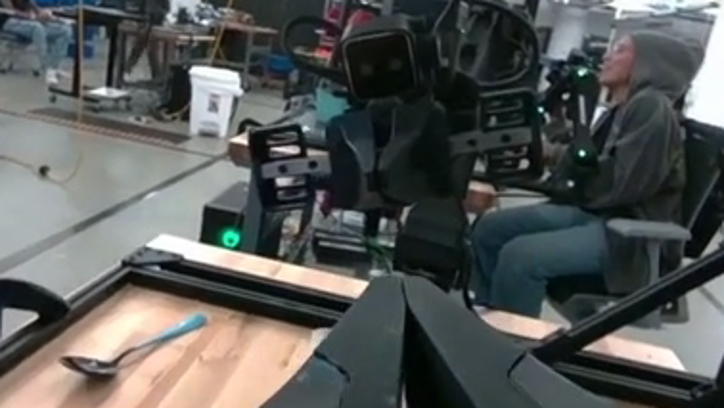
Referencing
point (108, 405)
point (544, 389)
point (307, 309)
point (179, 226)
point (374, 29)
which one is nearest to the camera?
point (544, 389)

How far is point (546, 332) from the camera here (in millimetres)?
842

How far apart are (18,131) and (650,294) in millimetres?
5277

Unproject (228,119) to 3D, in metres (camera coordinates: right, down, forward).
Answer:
(-1.165, -0.737, 5.384)

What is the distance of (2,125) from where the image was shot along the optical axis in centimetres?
492.1

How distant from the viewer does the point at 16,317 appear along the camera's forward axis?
25.55 inches

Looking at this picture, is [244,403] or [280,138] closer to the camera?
[280,138]

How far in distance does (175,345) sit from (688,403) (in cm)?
58.1

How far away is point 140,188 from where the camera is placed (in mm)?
4091

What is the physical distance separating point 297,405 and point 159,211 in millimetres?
3844

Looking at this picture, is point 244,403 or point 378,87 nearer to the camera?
point 378,87

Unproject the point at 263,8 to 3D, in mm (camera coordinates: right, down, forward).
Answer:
(-867, -1712, 5391)

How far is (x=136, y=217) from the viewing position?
3573mm

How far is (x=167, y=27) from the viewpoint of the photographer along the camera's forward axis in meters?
5.332

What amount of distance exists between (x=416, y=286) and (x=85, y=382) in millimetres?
558

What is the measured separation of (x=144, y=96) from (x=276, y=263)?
536.7 cm

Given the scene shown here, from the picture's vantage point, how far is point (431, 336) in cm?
8.2

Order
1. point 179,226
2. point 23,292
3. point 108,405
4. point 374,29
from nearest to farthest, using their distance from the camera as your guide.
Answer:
point 374,29 → point 108,405 → point 23,292 → point 179,226

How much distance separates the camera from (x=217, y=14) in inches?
210.60

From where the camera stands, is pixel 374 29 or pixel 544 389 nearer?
pixel 544 389

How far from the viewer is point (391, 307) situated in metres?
0.091

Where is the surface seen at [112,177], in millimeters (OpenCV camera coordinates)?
(-1718, -185, 4207)

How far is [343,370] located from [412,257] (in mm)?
639
